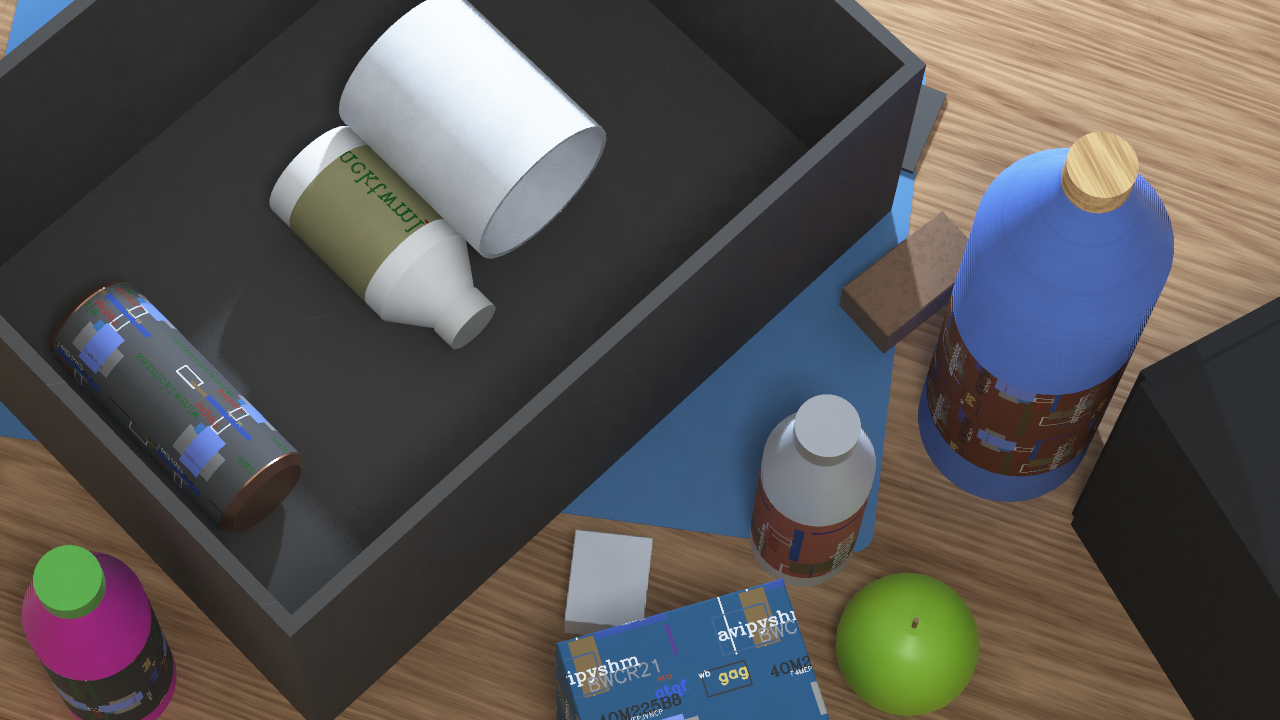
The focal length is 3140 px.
Query: Work out how far the can at (176, 406) is from the camera's viewpoint.
Result: roughly 1.52 m
Query: Range to the spot at (737, 10)?
Result: roughly 1.58 m
Query: what is distance of the bottle at (381, 237) to the camera
Result: roughly 1.55 m
